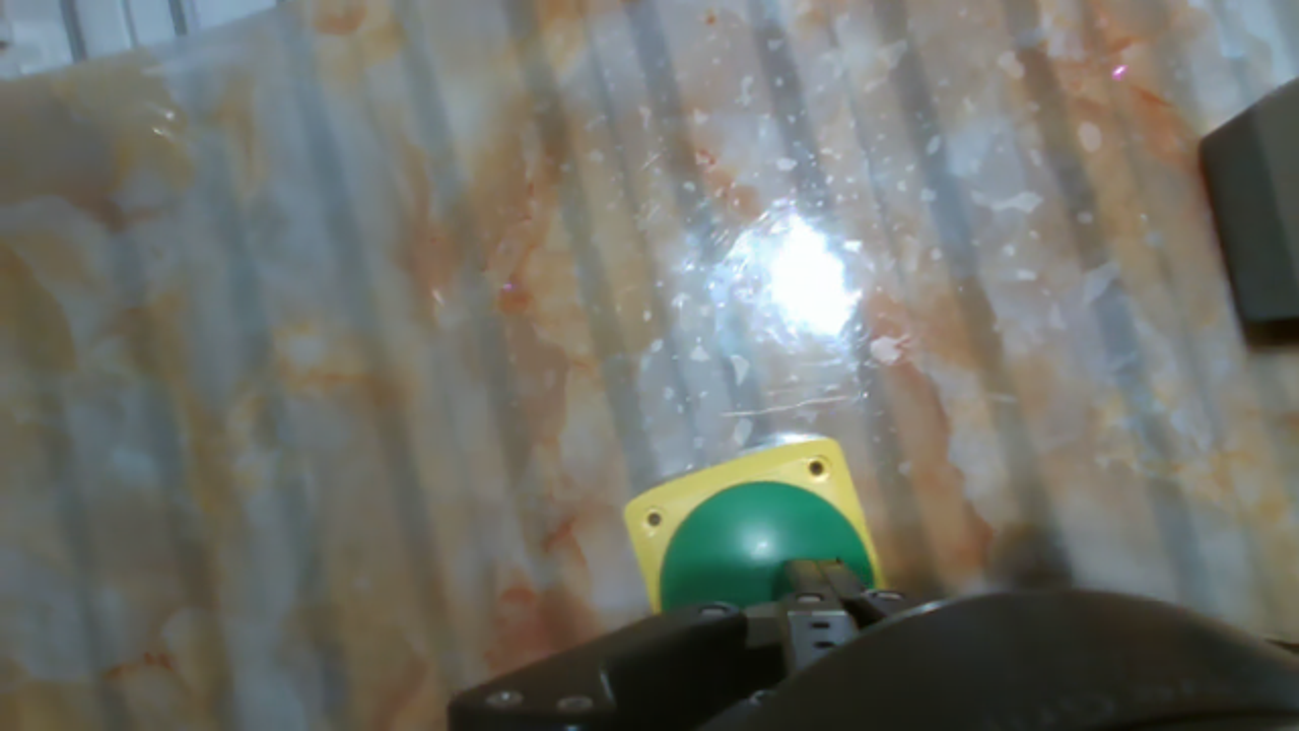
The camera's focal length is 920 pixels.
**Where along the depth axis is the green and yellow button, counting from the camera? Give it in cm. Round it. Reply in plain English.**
26 centimeters.

